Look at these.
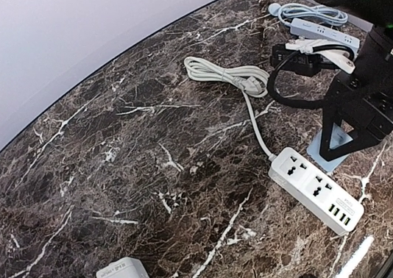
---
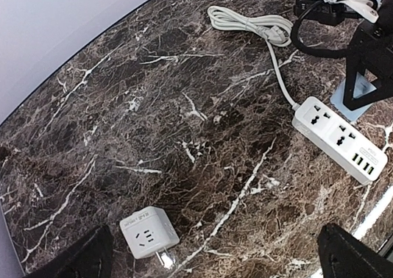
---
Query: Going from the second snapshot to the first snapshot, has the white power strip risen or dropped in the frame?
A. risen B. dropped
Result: B.
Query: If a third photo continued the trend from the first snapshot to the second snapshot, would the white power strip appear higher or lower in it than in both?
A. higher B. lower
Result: A.
